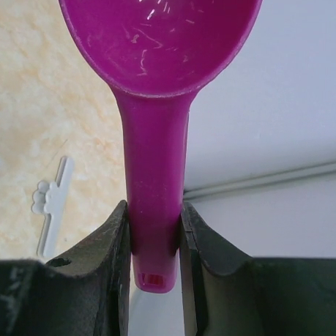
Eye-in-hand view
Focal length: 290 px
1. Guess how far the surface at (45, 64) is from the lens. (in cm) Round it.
44 centimeters.
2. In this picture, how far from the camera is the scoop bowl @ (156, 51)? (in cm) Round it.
Roughly 9 centimeters.
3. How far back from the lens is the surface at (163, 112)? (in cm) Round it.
About 9 centimeters.
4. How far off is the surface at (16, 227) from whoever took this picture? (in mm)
Its depth is about 350 millimeters.
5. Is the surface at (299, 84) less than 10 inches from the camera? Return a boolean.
False
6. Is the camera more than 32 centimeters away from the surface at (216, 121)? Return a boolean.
True
